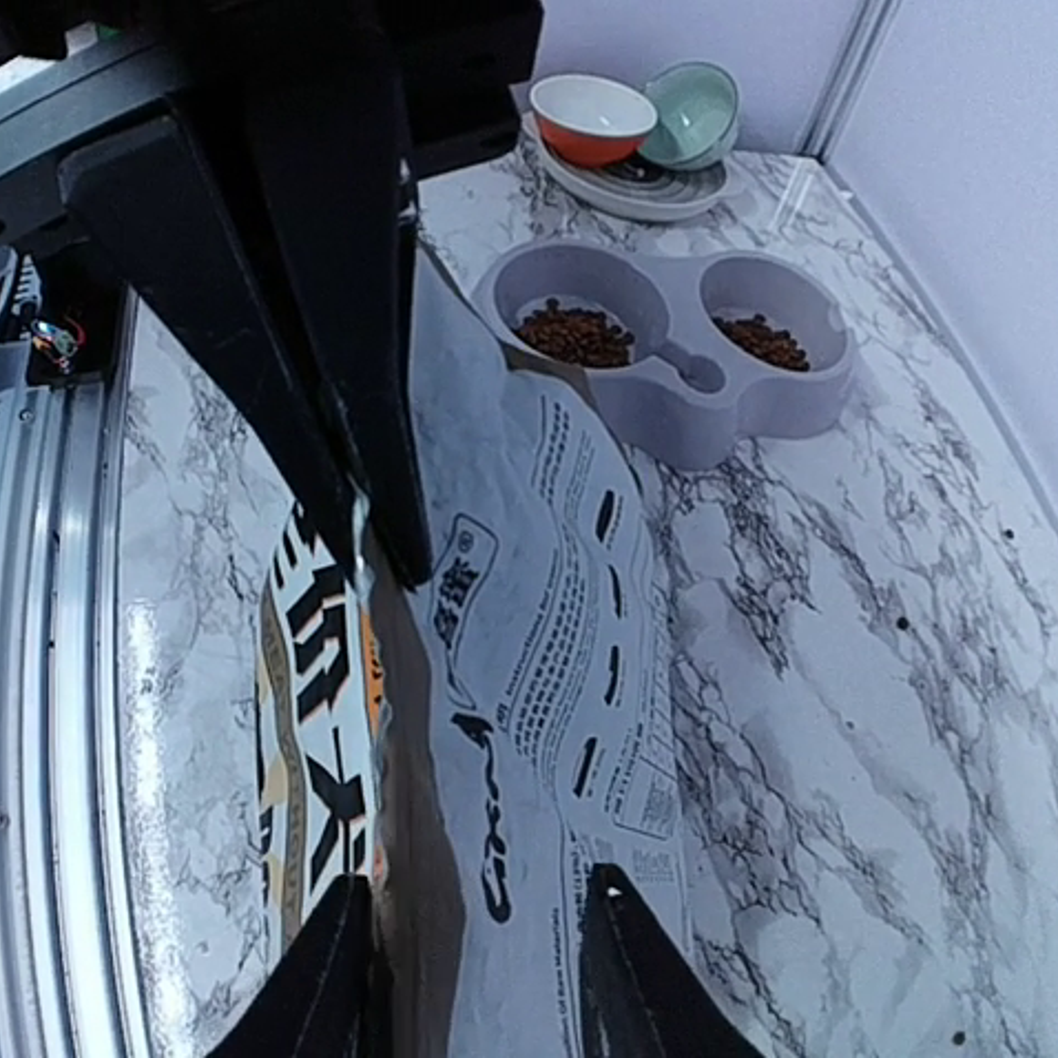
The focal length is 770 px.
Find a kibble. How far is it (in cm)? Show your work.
Position in the image: (581, 337)
Opposite edges: (524, 321), (628, 349)
Span in pixels = √((628 - 524)² + (349 - 321)²) = 108 px
Real span ≈ 7.8 cm
Distance = focal length × real span / span in pixels = 770 × 7.8 / 108 = 55.6 cm
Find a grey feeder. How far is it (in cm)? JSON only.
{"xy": [689, 395], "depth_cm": 46.8}
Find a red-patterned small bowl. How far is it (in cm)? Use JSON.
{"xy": [594, 118], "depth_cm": 64.9}
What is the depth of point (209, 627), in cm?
41.4
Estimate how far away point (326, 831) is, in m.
0.183
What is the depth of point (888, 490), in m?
0.513
